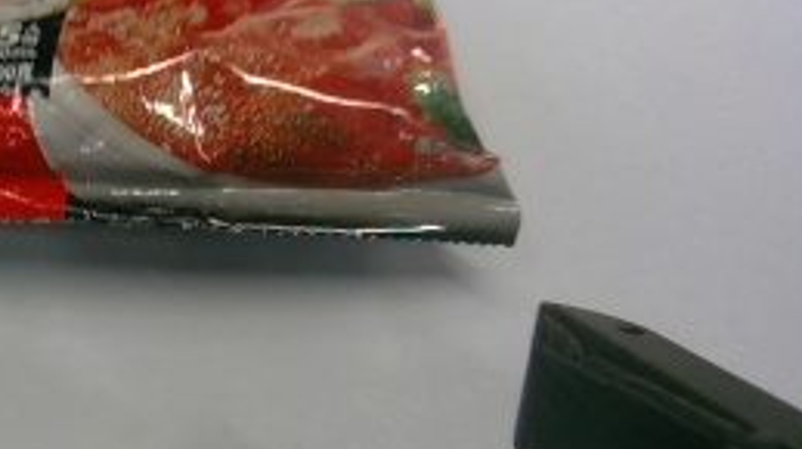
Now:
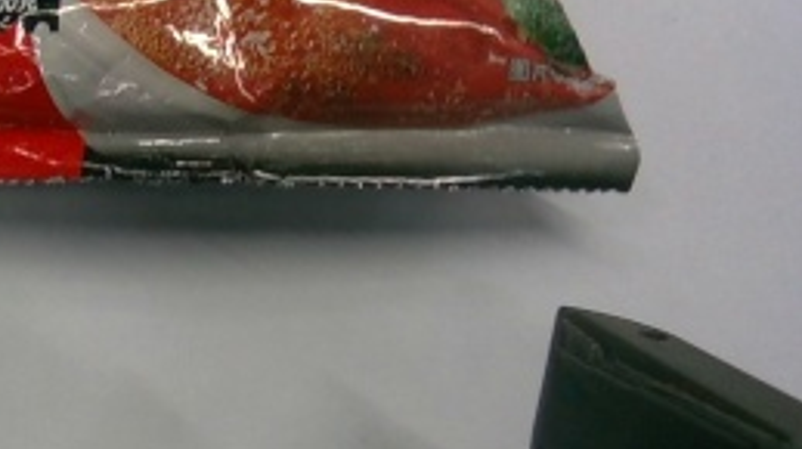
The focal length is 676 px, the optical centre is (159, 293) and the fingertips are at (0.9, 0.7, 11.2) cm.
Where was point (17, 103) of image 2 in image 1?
[10, 155]
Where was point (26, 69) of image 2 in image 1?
[21, 128]
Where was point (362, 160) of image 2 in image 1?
[298, 212]
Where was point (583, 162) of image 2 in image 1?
[476, 221]
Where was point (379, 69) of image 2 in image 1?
[312, 140]
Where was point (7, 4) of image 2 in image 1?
[6, 73]
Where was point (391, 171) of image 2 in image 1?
[322, 223]
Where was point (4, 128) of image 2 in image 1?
out of view
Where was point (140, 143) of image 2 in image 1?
[114, 193]
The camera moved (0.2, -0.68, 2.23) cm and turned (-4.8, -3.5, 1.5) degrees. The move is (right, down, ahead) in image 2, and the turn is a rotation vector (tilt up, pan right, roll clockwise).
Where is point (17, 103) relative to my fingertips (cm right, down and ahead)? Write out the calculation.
In image 1: (10, 155)
Lens distortion: small
With the camera's turn undone = (10, 155) rotated by (4.8, 3.5, -1.5) degrees = (46, 100)
Shift in x = 46 - 17 = 29 px
Pixels from centre = 46 - 159 = -113 px
Depth = (focal length * move right - pixels from centre * move ahead) / shift = (676 * 0.2 - (-113) * 2.23) / 29 = (135.2 - (-251.99)) / 29 = 387.19 / 29 = 13.4 cm
Right of the camera = (x - centre x) * depth / focal length = (17 - 159) * 13.4 / 676 = -2.8 cm
Down from the camera = (y - centre y) * depth / focal length = (103 - 293) * 13.4 / 676 = -3.8 cm
Offset = (right, down, depth) - fingertips = (-2.8, -3.8, 13.4) - (0.9, 0.7, 11.2) = (-3.7, -4.5, 2.2) cm
Would the fingertips close on that exact spot? no
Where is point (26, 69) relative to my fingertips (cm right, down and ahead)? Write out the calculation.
In image 1: (21, 128)
Lens distortion: small
With the camera's turn undone = (21, 128) rotated by (4.8, 3.5, -1.5) degrees = (56, 72)
Shift in x = 56 - 26 = 30 px
Pixels from centre = 56 - 159 = -103 px
Depth = (focal length * move right - pixels from centre * move ahead) / shift = (676 * 0.2 - (-103) * 2.23) / 30 = (135.2 - (-229.69)) / 30 = 364.89 / 30 = 12.2 cm
Right of the camera = (x - centre x) * depth / focal length = (26 - 159) * 12.2 / 676 = -2.4 cm
Down from the camera = (y - centre y) * depth / focal length = (69 - 293) * 12.2 / 676 = -4.0 cm
Offset = (right, down, depth) - fingertips = (-2.4, -4.0, 12.2) - (0.9, 0.7, 11.2) = (-3.3, -4.7, 1.0) cm
Would the fingertips close on that exact spot? no
